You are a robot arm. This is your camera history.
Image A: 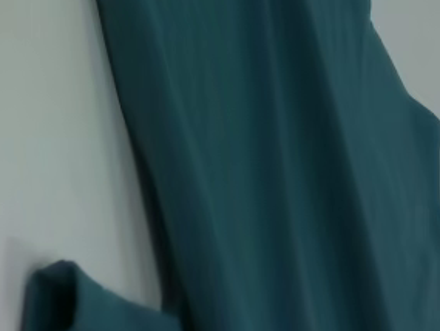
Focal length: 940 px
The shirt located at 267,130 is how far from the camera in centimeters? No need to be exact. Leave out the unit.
43

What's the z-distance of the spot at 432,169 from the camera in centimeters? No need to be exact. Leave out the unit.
78

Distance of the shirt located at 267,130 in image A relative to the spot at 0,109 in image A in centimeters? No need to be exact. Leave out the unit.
21

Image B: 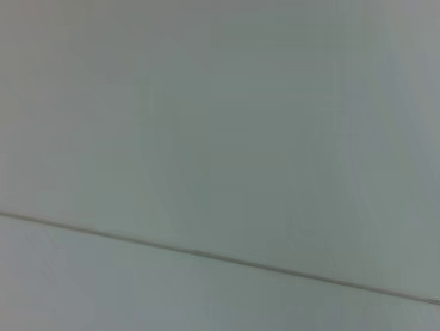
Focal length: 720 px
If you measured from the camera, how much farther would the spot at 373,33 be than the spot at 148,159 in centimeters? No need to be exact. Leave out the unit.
20

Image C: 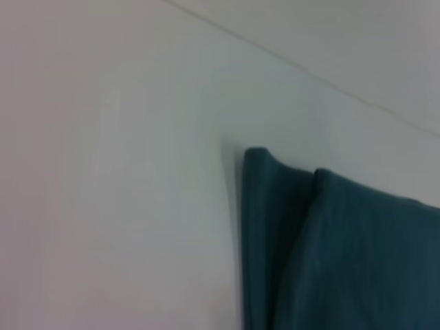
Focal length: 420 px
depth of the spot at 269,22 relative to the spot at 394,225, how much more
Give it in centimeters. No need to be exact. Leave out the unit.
7

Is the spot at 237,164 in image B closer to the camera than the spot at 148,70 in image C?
No.

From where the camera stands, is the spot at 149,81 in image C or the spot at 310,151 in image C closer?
spot at 149,81 in image C

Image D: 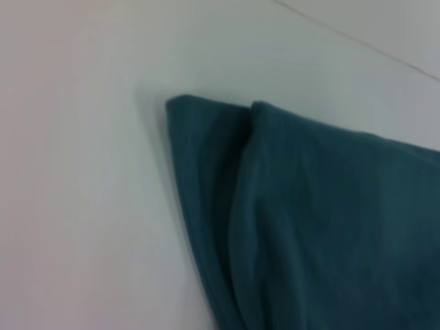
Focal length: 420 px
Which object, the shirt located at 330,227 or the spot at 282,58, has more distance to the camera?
spot at 282,58

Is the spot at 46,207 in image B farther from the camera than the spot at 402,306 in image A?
No.

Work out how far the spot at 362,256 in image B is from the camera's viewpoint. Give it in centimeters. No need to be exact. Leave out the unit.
40

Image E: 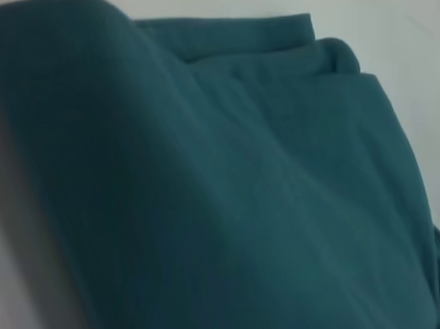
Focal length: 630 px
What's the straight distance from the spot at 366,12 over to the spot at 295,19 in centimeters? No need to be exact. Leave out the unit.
18

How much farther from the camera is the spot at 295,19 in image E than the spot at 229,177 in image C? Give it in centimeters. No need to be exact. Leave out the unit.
13

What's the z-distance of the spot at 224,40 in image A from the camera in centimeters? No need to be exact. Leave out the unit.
42

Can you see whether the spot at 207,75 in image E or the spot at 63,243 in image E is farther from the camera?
spot at 207,75 in image E

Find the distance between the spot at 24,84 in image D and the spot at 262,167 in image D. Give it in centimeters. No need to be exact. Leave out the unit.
12

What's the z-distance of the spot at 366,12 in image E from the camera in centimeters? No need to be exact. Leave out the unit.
54

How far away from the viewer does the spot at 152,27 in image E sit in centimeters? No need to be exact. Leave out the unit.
28

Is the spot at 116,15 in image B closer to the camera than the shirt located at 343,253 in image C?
No.

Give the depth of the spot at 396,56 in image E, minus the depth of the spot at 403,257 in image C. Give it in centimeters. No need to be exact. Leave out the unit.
28

